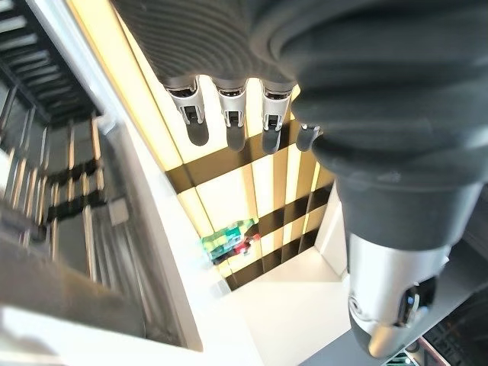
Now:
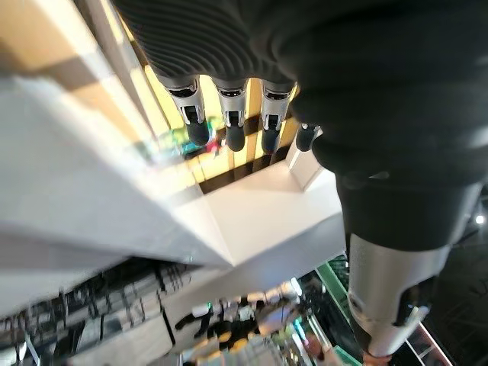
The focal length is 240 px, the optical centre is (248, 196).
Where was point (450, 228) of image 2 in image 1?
on the gripper
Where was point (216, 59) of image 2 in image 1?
on the gripper
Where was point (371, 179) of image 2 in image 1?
on the gripper
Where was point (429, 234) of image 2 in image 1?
on the gripper
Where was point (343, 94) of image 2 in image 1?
on the gripper
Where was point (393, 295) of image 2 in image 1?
on the gripper
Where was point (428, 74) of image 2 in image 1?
on the gripper
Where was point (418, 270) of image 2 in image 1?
on the gripper
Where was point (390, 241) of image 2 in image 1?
on the gripper
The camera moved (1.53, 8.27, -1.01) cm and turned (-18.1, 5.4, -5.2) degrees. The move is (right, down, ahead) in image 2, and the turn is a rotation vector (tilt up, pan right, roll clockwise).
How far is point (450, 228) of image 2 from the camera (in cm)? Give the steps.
Same point in image 1: it moves with the camera, so can't triangulate
Depth by eye ≈ 5.9 cm
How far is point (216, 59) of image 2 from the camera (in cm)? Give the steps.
Same point in image 1: it moves with the camera, so can't triangulate
Depth by eye ≈ 7.3 cm
